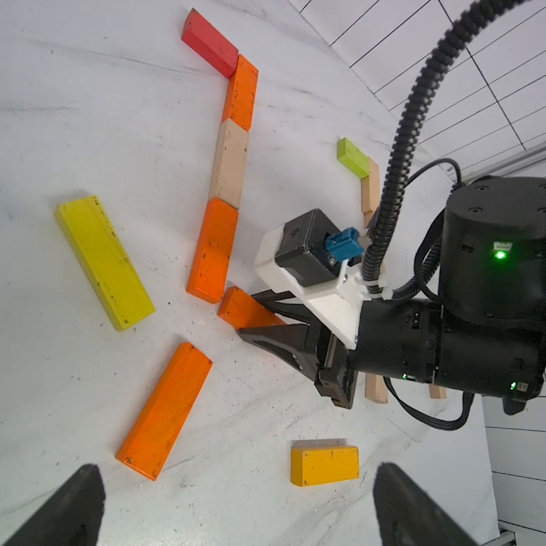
1. Along the gripper frame's vertical axis, how far is the yellow bar near [90, 233] from where the gripper points? [mm]
The gripper's vertical error to the yellow bar near [90, 233], expressed in its own frame, is 21 millimeters up.
2. How far off are the gripper fingertips from the orange block near [151, 438]? [mm]
The orange block near [151, 438] lies roughly 145 millimeters from the fingertips.
3. how far ahead along the gripper direction is the yellow bar near [90, 233]
[mm]
Measured along the approach axis, the fingertips are short of the yellow bar near [90, 233] by 153 millimeters.
